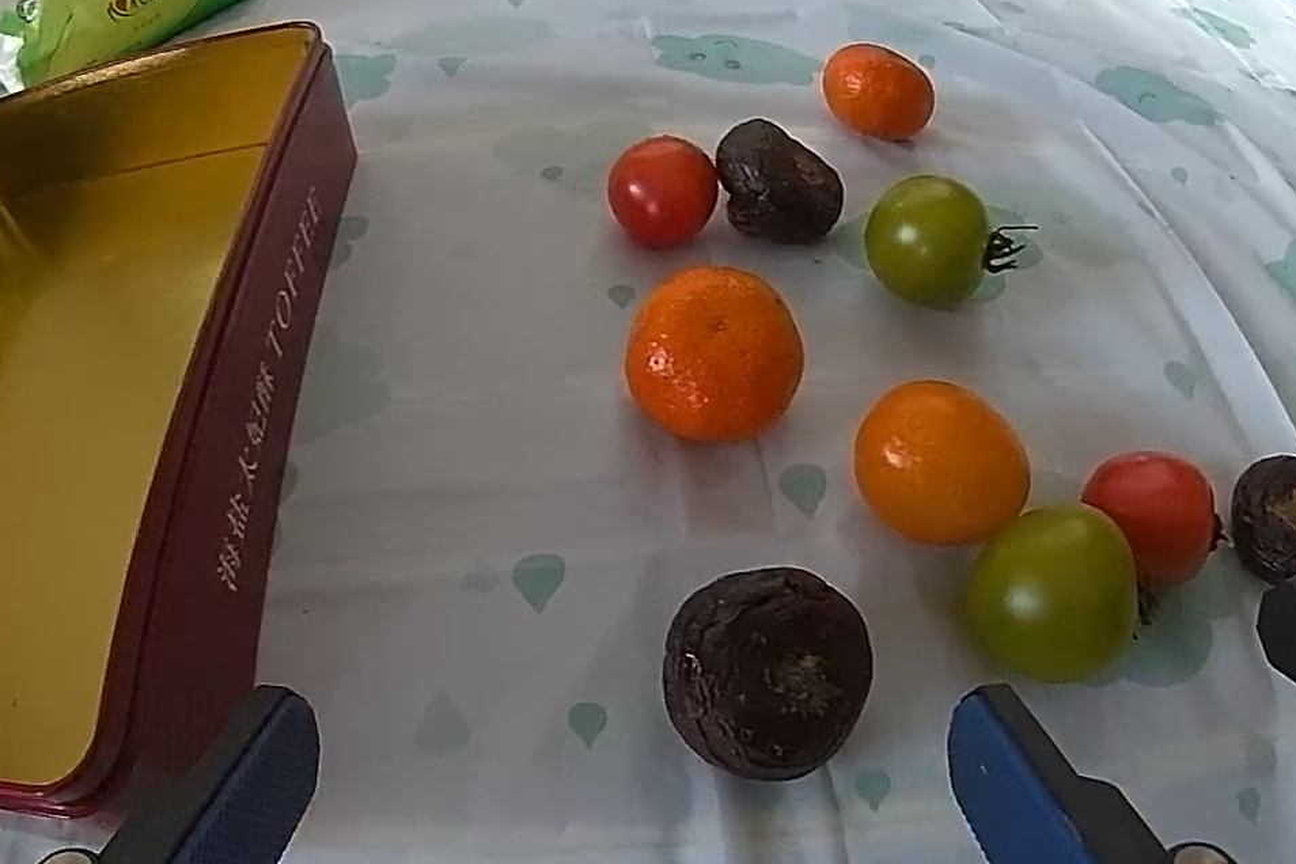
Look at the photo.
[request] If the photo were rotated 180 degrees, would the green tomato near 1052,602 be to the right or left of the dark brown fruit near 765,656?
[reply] left
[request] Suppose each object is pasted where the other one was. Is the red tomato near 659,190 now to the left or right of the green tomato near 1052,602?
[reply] right
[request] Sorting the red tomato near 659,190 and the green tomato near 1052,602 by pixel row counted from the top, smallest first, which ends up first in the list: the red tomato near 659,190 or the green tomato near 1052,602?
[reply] the red tomato
